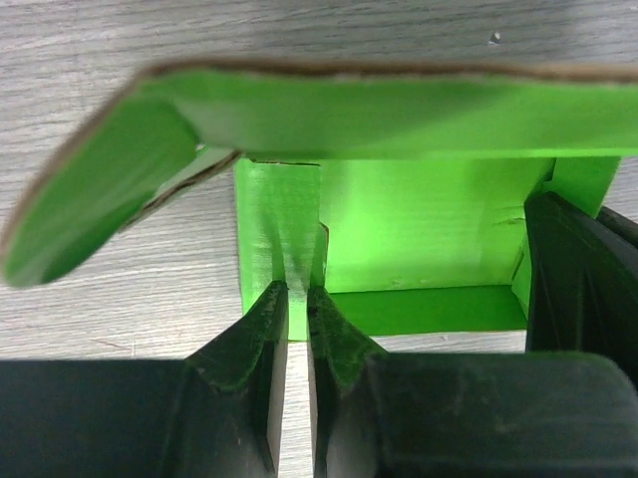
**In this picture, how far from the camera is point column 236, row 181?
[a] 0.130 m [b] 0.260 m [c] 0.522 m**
a

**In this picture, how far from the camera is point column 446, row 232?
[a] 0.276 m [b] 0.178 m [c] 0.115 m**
b

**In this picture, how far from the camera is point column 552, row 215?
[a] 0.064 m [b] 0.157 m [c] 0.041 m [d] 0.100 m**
b

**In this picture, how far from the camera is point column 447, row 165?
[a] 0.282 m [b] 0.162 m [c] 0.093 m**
b

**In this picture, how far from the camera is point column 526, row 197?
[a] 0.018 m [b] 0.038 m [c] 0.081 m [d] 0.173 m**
d

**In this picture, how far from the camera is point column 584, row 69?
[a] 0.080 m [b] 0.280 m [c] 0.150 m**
c

